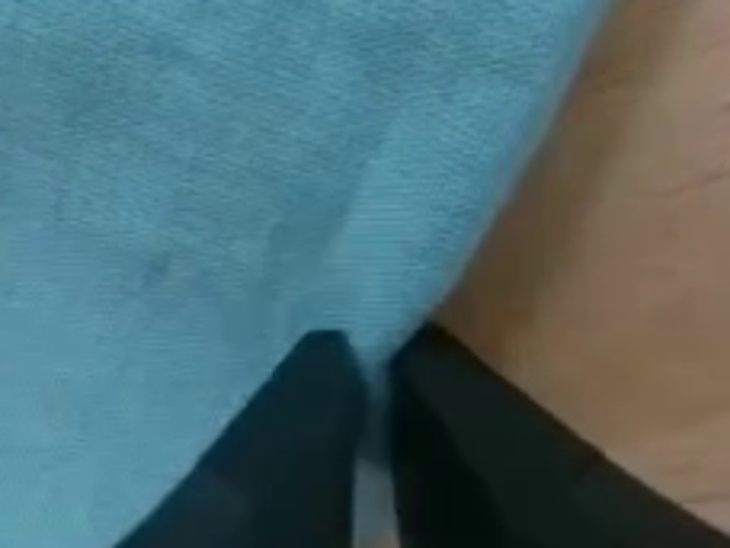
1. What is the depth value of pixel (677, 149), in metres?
0.095 m.
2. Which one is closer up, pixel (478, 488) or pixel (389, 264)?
Pixel (478, 488).
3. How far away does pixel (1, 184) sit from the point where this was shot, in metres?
0.108 m.
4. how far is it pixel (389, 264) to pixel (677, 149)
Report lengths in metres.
0.028 m.
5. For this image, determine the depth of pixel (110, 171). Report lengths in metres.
0.105 m.
